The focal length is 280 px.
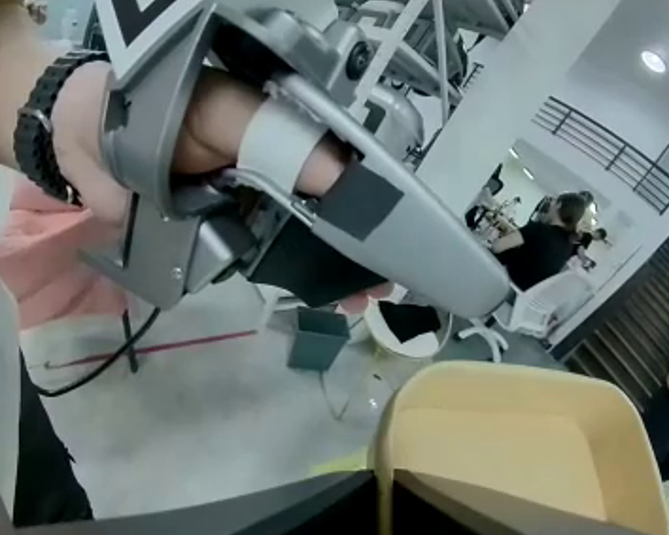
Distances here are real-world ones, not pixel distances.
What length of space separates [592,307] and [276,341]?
9.093 ft

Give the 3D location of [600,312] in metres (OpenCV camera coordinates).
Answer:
(2.456, 0.303, 1.944)

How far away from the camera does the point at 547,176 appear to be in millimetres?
5279

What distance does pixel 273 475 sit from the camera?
92.4cm

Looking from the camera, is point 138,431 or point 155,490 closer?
point 155,490

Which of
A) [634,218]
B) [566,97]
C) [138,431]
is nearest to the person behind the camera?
[138,431]

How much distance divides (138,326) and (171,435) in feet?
1.81

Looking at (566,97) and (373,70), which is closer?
(373,70)

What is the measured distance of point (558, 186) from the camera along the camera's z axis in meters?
5.06

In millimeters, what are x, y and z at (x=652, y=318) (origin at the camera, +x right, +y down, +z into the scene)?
(4100, 417, 2290)

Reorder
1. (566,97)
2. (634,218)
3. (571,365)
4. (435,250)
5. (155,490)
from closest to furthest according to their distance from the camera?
(435,250)
(155,490)
(571,365)
(634,218)
(566,97)

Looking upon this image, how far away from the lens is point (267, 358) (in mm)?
1370

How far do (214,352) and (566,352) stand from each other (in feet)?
9.79

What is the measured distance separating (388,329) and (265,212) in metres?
1.11

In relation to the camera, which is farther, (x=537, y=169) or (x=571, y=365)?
(x=537, y=169)

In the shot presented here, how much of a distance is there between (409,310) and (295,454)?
82.1cm

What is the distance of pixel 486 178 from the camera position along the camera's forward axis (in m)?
1.26

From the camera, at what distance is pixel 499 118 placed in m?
1.10

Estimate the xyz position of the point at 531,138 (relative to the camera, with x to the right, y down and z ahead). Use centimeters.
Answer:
(431.8, -319.8, 553.6)

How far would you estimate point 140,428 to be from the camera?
878 millimetres

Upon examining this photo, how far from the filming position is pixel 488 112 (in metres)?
1.10

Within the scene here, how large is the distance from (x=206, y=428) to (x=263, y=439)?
232 millimetres

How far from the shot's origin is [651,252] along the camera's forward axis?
164.4cm
